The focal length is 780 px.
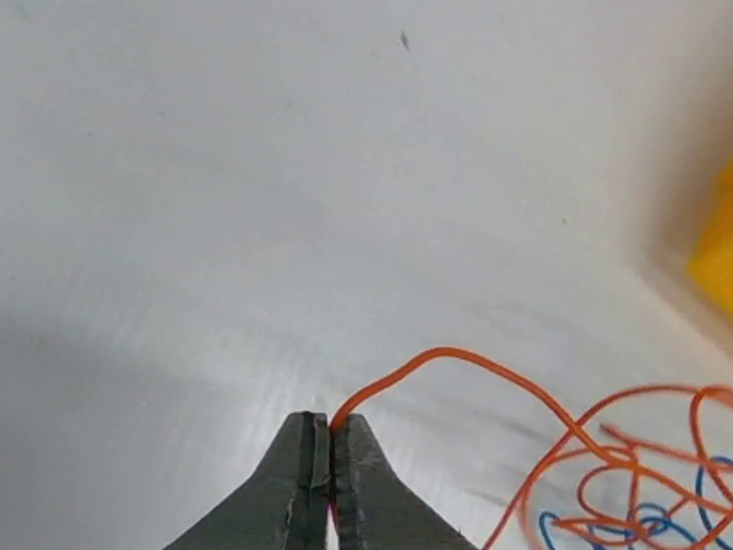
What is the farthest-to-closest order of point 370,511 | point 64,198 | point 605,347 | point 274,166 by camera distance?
1. point 605,347
2. point 274,166
3. point 64,198
4. point 370,511

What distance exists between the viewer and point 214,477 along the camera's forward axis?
0.819 ft

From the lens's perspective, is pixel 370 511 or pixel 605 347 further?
pixel 605 347

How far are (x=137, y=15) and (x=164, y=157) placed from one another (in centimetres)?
5.0

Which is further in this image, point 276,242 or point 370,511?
point 276,242

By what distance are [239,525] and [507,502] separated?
0.682 feet

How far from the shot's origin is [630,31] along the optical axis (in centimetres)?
31.8

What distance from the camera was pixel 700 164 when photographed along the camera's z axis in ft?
1.043

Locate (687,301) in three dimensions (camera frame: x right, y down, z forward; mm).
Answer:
(127, 11, 307)

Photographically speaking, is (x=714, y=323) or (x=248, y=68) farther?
(x=714, y=323)

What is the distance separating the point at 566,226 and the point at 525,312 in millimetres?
38

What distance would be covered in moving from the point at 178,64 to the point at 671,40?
0.198m

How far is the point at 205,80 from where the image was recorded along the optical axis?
269mm

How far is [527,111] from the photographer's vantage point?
300mm

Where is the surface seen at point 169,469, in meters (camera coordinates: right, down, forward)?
(-0.066, 0.064, 0.247)

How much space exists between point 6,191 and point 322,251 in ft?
0.348

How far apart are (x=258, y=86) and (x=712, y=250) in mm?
170

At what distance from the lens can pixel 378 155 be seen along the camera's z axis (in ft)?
0.924

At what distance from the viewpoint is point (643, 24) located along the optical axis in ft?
1.051

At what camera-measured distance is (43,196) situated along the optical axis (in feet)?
0.818

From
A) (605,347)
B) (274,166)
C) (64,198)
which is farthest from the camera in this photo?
(605,347)

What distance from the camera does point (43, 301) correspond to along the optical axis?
0.801 ft

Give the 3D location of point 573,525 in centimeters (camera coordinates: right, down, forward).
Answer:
(7.7, 9.3, 28.0)
